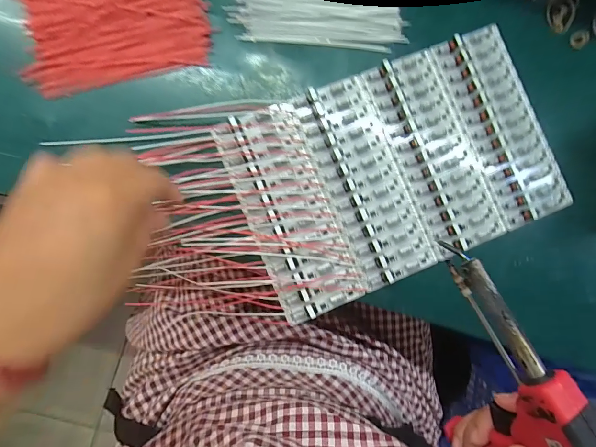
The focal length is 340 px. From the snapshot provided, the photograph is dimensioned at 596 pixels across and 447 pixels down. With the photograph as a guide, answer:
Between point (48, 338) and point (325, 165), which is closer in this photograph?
point (48, 338)

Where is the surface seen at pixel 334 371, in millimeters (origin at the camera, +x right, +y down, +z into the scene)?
(40, 157, 362)

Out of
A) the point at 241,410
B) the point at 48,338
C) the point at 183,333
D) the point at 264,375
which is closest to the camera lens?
the point at 48,338

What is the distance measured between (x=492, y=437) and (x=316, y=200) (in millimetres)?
241

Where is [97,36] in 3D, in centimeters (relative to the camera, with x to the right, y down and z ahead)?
(-17.3, -16.4, 31.9)

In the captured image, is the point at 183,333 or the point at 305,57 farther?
the point at 183,333

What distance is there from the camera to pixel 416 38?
32.5cm

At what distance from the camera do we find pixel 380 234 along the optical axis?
12.40 inches

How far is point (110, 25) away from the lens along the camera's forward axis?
31.8 centimetres

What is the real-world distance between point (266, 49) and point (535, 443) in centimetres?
38.1

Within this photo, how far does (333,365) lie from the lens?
0.365 metres

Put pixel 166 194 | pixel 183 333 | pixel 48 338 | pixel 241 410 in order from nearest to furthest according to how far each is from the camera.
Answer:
pixel 48 338 → pixel 166 194 → pixel 241 410 → pixel 183 333

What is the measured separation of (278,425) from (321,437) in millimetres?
35

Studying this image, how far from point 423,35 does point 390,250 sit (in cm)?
21.2

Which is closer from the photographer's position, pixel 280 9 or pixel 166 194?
pixel 166 194

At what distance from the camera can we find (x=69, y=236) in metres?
0.185

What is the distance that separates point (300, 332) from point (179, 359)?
0.143m

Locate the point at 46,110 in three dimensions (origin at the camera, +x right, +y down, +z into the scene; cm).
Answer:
(-21.9, -10.0, 32.5)

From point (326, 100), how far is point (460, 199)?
15.9 centimetres

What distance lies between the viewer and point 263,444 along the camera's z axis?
0.779 ft

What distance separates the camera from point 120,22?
0.319 meters

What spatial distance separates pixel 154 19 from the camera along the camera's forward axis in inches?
12.65

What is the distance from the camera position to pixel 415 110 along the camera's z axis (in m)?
0.325
